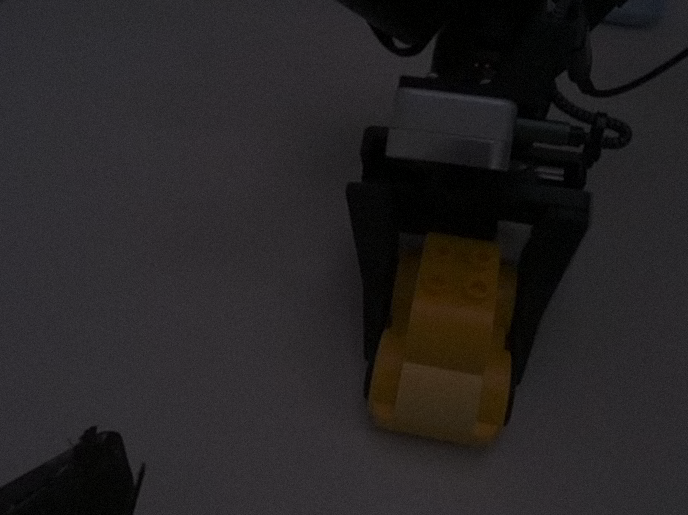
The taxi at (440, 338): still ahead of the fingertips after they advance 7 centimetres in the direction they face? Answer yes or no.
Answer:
Yes.
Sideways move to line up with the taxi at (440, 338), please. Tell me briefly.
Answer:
Maybe 1.4 centimetres right.
